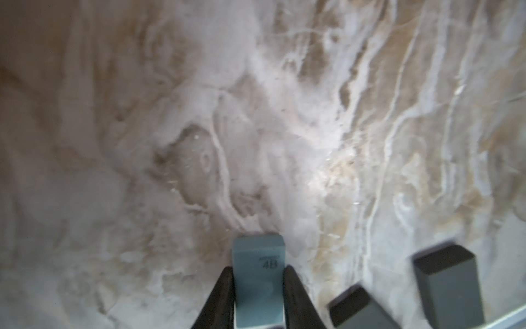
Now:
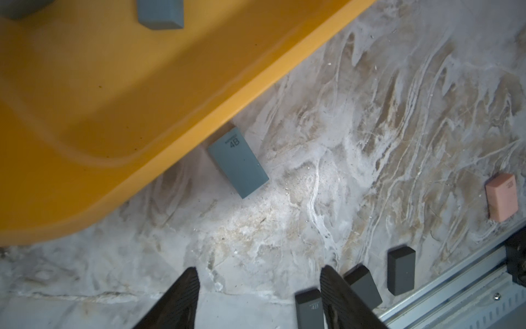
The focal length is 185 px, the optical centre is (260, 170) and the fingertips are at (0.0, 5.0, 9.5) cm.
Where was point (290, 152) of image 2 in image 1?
[150, 116]
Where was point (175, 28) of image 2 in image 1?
out of view
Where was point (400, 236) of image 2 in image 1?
[436, 228]
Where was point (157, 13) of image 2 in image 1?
out of view
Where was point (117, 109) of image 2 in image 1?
out of view
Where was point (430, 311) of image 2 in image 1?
out of view
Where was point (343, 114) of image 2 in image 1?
[230, 8]
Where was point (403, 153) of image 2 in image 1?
[406, 54]
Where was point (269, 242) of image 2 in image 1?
[174, 270]
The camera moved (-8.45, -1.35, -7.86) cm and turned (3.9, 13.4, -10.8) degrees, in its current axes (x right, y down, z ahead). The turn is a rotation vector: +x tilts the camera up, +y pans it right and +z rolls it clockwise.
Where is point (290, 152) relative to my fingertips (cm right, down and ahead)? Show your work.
Same point in image 1: (150, 116)
Lens distortion: small
With the camera's turn undone = (150, 116) rotated by (-3.9, -13.4, 10.8) degrees = (99, 94)
Shift in x = 99 − 290 = -191 px
Pixels from centre = 99 − 260 = -161 px
Depth = (focal length × move right − pixels from centre × move ahead) / shift = (185 × (-8.45) − (-161) × (-7.86)) / (-191) = (-1563.25 − 1265.46) / (-191) = -2828.71 / (-191) = 14.8 cm
Right of the camera = (x − centre x) × depth / focal length = (290 − 260) × 14.8 / 185 = 2.4 cm
Down from the camera = (y − centre y) × depth / focal length = (152 − 170) × 14.8 / 185 = -1.4 cm
From the fingertips = (right, down, depth) − fingertips = (2.4, -1.4, 14.8) − (0.0, 5.0, 9.5) = (2.4, -6.4, 5.3) cm
Would closing now pinch that exact spot? no
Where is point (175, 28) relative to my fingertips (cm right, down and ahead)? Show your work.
Same point in image 1: out of view, so can't triangulate
Estimated depth ≈ 10.9 cm
Right of the camera ≈ -5.0 cm
Down from the camera ≈ -7.9 cm
From the fingertips = (right, down, depth) − fingertips = (-5.0, -7.9, 10.9) − (0.0, 5.0, 9.5) = (-5.0, -12.9, 1.4) cm
Would closing now pinch that exact spot? no
